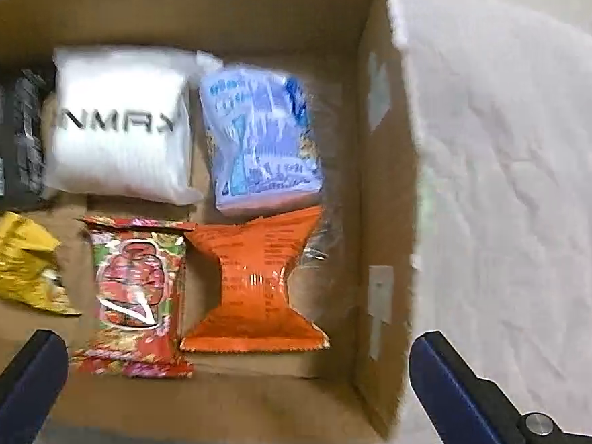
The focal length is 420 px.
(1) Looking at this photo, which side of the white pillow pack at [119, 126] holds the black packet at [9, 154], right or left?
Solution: left
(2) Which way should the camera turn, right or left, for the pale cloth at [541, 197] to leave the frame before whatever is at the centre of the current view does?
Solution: left
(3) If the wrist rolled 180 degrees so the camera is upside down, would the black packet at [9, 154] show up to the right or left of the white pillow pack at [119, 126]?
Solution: right
